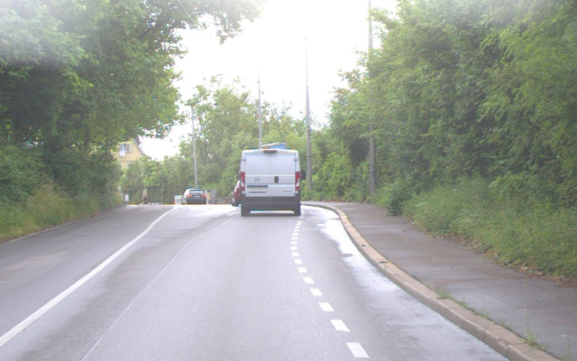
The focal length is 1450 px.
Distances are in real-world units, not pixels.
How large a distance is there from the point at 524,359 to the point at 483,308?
10.1 feet

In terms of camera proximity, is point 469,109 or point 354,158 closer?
point 469,109

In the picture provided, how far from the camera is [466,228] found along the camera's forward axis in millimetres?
28039

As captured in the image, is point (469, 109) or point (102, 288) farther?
point (469, 109)

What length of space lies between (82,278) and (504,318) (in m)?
8.76

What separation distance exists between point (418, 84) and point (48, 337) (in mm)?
24410

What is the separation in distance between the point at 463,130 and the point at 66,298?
18576 millimetres

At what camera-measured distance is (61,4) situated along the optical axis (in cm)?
4254

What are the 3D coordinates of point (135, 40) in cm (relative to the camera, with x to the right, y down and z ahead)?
(-580, -527, 5515)

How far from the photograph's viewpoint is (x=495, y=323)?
13.6 m

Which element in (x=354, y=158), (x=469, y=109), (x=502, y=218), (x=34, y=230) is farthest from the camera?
(x=354, y=158)

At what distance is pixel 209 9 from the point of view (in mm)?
61260

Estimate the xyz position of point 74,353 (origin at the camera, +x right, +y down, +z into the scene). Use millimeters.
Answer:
(-1805, 1446, 12195)

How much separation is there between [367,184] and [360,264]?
50224 millimetres

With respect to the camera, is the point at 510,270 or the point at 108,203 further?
the point at 108,203

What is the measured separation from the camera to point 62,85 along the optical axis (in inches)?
1803

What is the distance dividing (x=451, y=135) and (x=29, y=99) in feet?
54.6

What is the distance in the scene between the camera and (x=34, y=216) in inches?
1599

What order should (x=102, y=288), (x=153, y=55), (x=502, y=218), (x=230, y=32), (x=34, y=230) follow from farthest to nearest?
(x=230, y=32) > (x=153, y=55) > (x=34, y=230) > (x=502, y=218) > (x=102, y=288)

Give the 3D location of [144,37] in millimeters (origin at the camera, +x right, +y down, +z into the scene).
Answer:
(-5975, -5927, 60328)

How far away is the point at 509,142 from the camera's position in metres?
27.1

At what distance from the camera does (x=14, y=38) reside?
101ft

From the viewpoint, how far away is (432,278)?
19.0 metres
